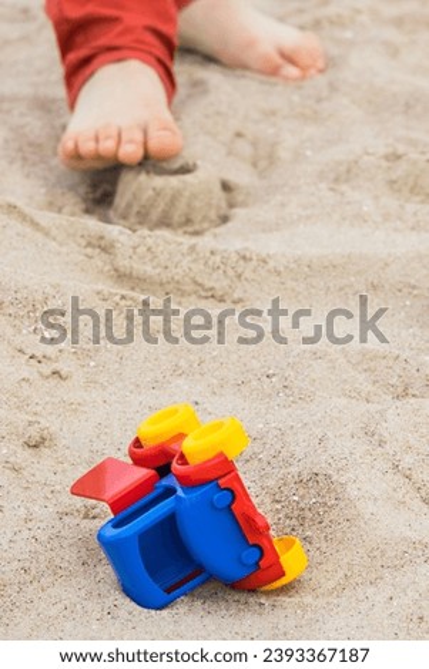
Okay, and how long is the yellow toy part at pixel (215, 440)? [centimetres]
3.4 centimetres
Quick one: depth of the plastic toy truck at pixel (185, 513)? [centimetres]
89.2 centimetres
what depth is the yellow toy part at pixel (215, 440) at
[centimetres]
88.4 centimetres
